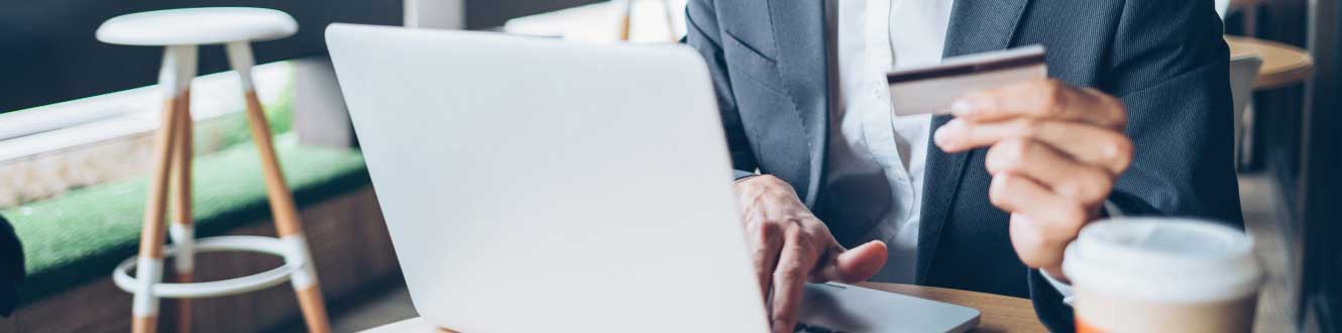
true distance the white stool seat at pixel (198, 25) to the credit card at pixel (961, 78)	1.8 m
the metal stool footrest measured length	0.3 m
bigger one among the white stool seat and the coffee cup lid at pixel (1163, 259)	The white stool seat
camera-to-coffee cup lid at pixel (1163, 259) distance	0.9 m
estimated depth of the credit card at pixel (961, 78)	1.0 m
